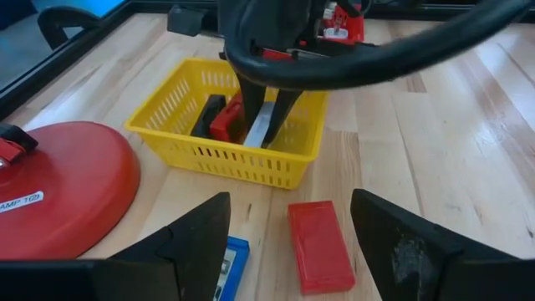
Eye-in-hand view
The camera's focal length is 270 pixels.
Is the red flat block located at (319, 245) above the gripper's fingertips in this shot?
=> no
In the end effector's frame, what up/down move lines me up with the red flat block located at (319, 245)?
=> 2.6 in down
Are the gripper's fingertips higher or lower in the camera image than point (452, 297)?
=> higher
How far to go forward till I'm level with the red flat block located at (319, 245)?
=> 2.2 in
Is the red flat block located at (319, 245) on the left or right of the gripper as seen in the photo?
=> right
